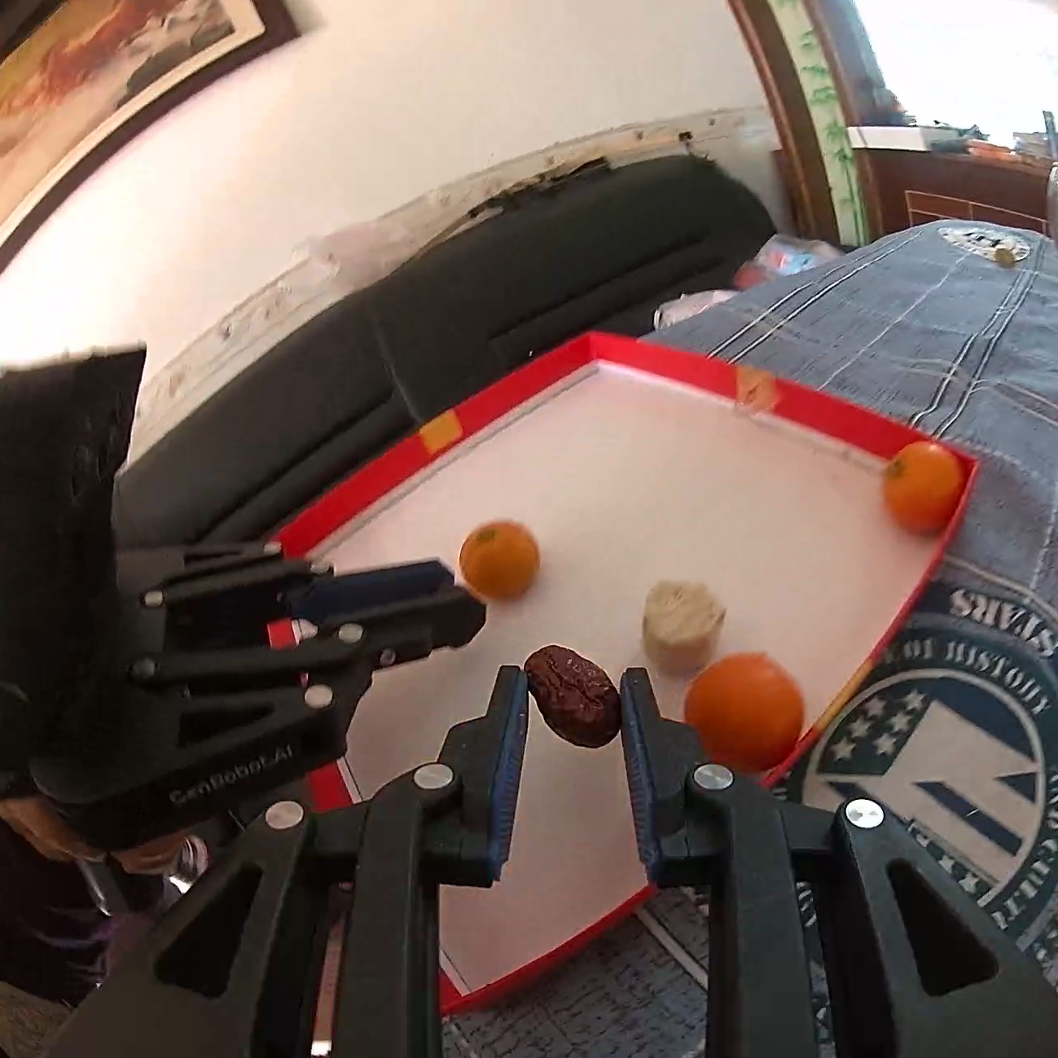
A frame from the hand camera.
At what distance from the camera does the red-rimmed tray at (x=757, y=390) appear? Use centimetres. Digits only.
23.5
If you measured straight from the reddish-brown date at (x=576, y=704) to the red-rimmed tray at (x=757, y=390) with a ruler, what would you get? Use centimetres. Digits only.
19.4
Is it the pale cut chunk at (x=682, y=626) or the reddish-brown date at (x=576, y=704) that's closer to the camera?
reddish-brown date
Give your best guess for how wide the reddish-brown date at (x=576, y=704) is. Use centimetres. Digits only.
1.8
